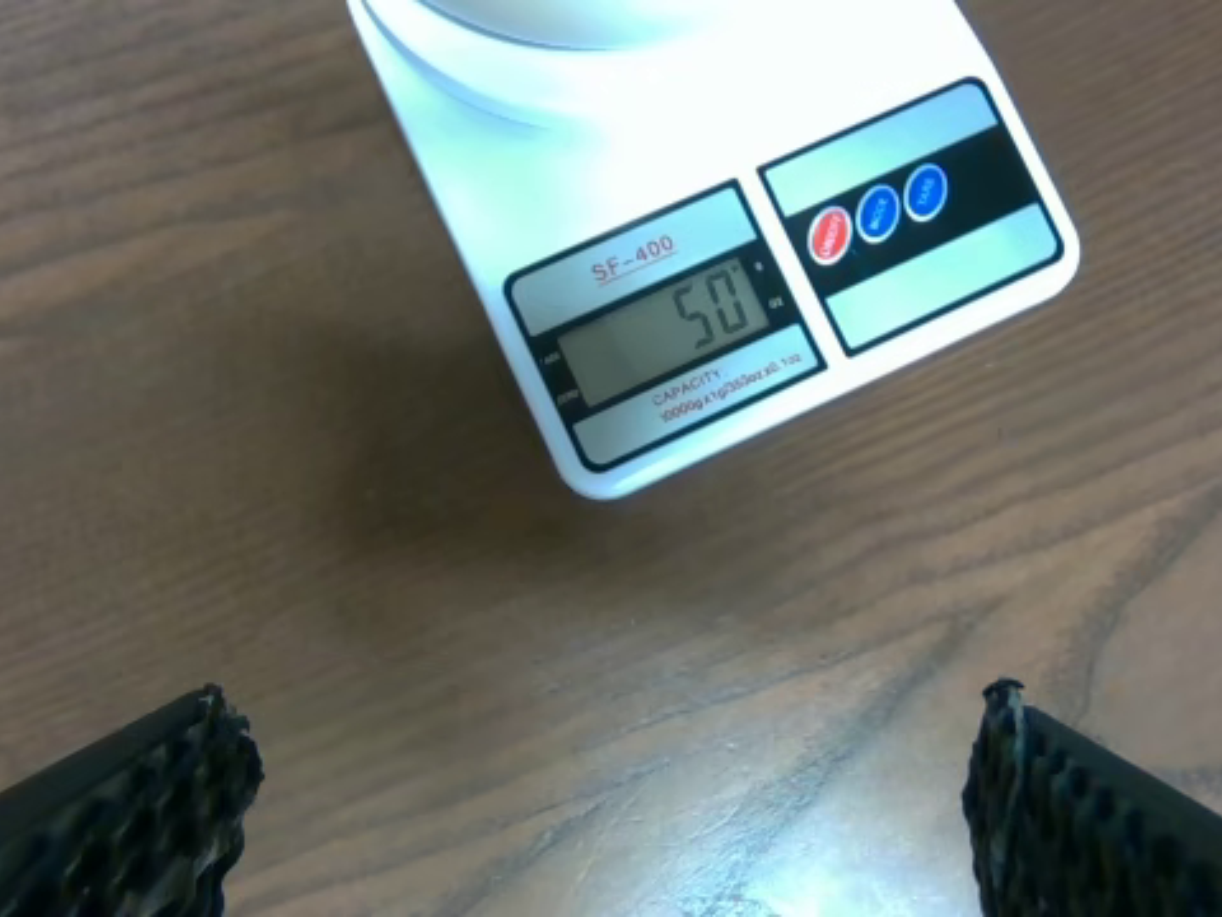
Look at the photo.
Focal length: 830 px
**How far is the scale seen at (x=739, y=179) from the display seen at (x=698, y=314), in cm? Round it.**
Approx. 4 centimeters.

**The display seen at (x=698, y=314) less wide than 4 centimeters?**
Yes.

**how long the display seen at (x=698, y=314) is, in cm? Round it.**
Approx. 5 centimeters.

